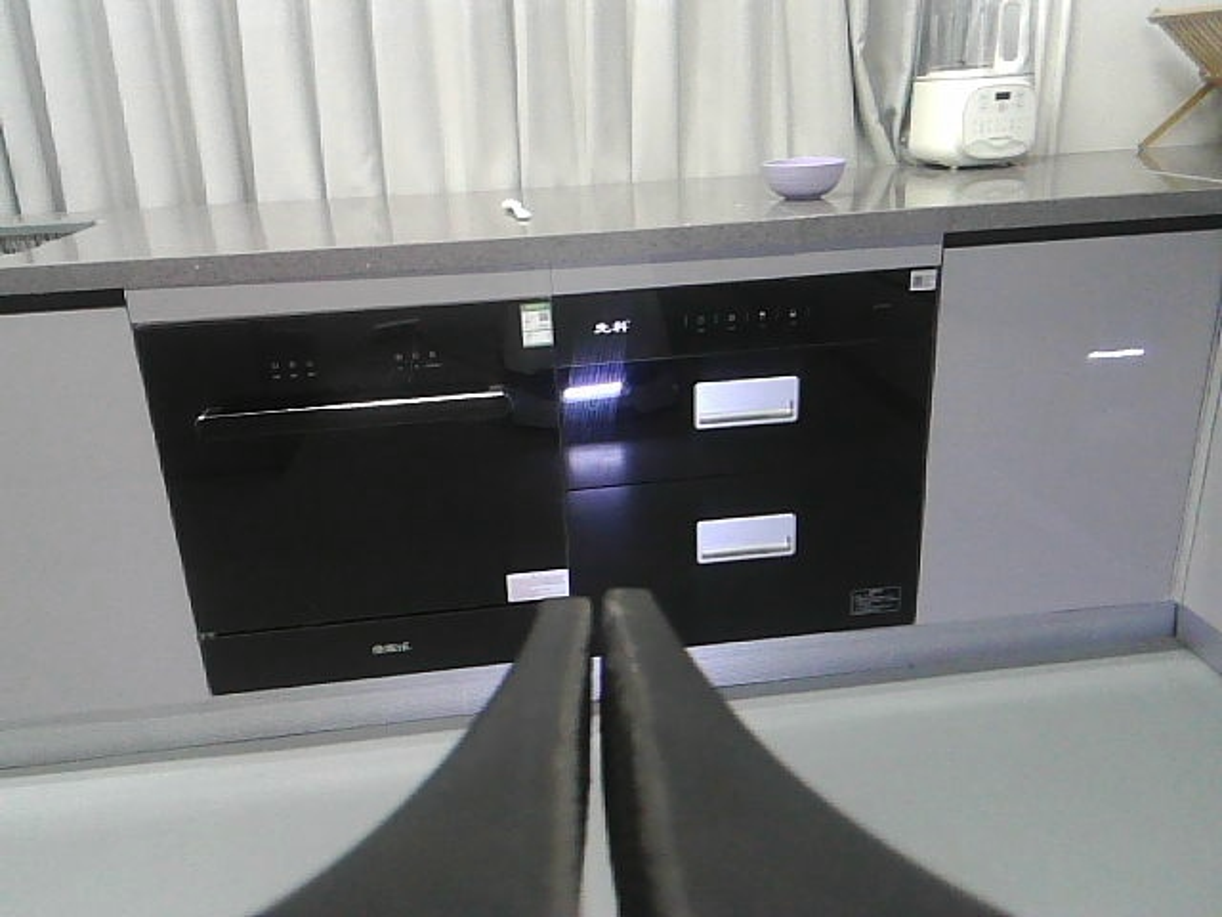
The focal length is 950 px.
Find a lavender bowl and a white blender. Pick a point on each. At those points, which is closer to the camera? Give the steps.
Lavender bowl: pixel (799, 176), depth ≈ 154.8 cm
White blender: pixel (974, 85), depth ≈ 172.7 cm
Compare the depths: 154.8 < 172.7
Answer: lavender bowl
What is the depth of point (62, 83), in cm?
178.8
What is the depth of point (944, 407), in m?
1.475
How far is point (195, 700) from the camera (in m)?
1.523
